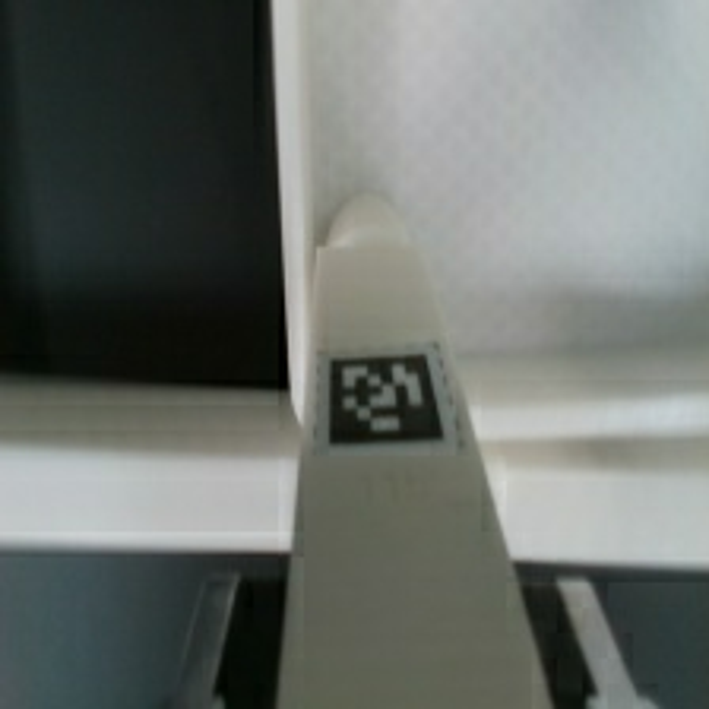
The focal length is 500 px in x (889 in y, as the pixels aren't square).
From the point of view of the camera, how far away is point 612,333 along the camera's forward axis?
18.1cm

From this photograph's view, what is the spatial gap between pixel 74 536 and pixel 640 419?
186 millimetres

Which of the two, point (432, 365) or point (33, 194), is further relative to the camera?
point (33, 194)

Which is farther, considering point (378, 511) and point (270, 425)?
point (270, 425)

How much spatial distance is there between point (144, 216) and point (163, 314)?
0.021m

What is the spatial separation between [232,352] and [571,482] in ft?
0.394

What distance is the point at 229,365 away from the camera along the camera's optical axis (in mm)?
185

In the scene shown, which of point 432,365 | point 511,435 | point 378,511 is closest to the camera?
point 378,511

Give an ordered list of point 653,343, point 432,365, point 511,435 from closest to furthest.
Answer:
point 432,365 < point 511,435 < point 653,343

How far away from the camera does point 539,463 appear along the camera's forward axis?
165mm

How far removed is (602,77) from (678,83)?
2.5 centimetres

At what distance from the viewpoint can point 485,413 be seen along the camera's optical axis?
0.520ft

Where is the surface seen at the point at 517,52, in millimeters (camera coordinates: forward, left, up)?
(160, -51, 53)

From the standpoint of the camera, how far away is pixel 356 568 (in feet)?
0.220

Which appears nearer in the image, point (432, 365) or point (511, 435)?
point (432, 365)

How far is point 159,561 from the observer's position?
20.3 cm

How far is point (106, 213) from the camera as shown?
173 mm

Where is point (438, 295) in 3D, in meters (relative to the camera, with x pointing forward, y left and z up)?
(0.178, -0.028, 0.011)

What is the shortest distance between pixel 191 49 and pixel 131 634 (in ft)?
0.452

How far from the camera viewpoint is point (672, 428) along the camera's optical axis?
6.52 inches

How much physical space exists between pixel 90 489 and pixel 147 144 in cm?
6.7

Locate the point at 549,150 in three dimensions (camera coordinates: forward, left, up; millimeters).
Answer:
(167, -63, 37)

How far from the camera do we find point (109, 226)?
17.4cm
